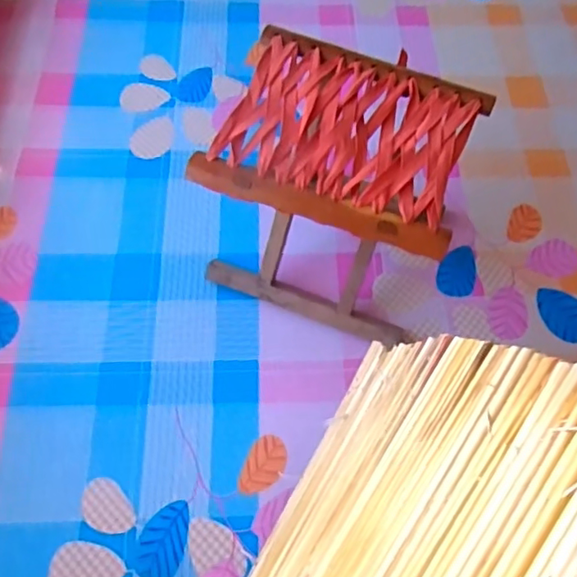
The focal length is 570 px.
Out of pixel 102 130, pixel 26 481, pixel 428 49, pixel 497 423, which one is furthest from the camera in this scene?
pixel 428 49

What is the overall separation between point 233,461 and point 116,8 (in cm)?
81.1

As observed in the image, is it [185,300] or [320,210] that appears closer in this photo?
[320,210]

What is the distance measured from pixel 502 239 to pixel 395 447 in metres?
0.50

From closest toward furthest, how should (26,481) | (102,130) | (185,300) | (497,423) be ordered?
(497,423) < (26,481) < (185,300) < (102,130)

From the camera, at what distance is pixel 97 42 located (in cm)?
98.1

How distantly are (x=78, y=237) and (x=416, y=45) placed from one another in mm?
656

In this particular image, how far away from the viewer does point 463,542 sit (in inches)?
10.94

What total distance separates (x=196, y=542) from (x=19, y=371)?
31.0 cm

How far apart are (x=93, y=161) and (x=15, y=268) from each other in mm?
197

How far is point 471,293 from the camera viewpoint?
0.82 meters

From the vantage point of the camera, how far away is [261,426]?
731mm

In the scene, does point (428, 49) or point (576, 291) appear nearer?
point (576, 291)

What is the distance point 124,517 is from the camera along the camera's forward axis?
0.68 metres

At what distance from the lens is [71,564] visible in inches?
25.77

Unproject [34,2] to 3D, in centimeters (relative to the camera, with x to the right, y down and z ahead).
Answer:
(-44.6, -50.4, 100.9)

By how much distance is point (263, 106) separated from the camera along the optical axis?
0.64m

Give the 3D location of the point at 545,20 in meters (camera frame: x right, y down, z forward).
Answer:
(0.467, -0.486, 1.042)

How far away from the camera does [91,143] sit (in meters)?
0.88

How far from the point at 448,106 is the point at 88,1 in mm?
725

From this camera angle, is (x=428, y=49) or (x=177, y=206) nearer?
(x=177, y=206)

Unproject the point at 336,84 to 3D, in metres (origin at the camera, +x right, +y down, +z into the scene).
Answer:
(0.054, -0.230, 0.647)

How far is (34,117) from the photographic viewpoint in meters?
0.90
